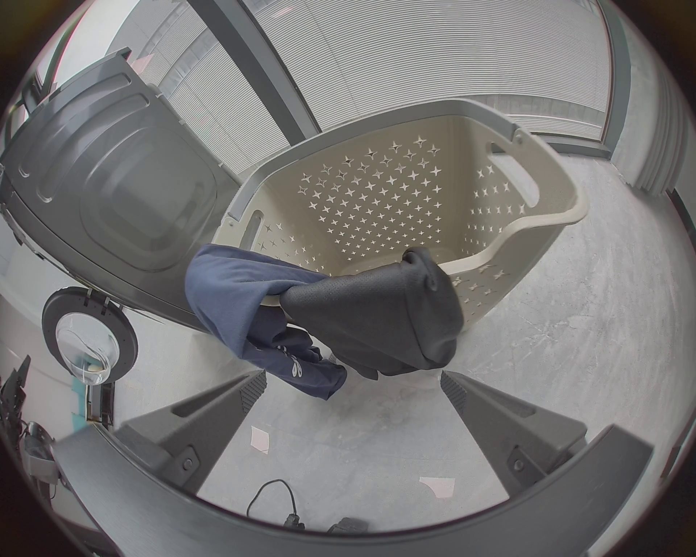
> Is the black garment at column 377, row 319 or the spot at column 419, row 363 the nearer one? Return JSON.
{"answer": "black garment at column 377, row 319"}
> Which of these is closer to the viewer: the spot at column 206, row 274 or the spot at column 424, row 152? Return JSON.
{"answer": "spot at column 206, row 274"}
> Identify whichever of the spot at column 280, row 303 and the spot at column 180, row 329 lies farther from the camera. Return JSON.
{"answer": "spot at column 180, row 329"}
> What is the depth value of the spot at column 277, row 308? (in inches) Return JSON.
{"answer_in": 6.9}
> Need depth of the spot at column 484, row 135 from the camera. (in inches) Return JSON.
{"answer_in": 6.7}
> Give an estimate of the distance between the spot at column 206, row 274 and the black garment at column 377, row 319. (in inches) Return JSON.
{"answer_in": 6.5}
